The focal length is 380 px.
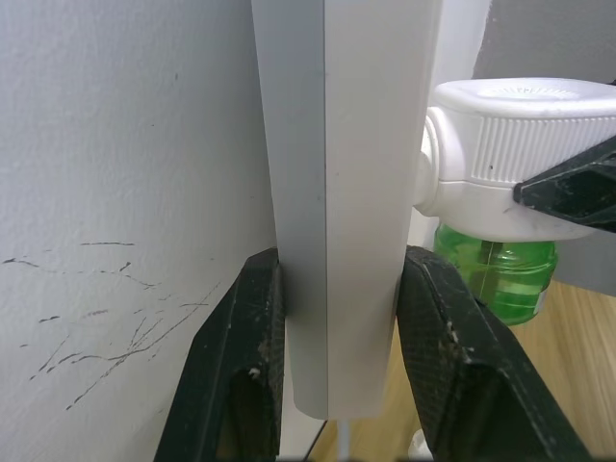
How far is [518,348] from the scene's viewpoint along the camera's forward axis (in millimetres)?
62

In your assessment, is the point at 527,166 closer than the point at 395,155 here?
No

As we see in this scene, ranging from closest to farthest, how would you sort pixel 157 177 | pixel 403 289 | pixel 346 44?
1. pixel 346 44
2. pixel 403 289
3. pixel 157 177

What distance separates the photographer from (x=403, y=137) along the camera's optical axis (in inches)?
2.67

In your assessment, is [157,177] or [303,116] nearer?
[303,116]

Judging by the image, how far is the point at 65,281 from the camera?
0.093 metres

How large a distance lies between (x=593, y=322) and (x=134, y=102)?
1.725 ft

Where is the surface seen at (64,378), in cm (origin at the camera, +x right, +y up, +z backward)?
(-6.4, -4.0, -9.9)

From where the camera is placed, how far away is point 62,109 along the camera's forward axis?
82 millimetres

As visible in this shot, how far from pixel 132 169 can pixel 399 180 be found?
0.071 meters

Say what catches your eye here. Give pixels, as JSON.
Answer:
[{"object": "green liquid bottle", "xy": [496, 274]}]

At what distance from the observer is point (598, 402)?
333 millimetres

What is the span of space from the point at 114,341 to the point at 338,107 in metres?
0.092

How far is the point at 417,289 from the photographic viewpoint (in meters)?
0.077

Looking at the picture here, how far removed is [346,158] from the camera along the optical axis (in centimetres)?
7.0

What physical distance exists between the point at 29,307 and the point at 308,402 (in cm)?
7.4

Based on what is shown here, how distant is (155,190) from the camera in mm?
110

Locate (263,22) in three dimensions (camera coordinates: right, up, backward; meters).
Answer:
(-0.007, 0.033, -0.062)
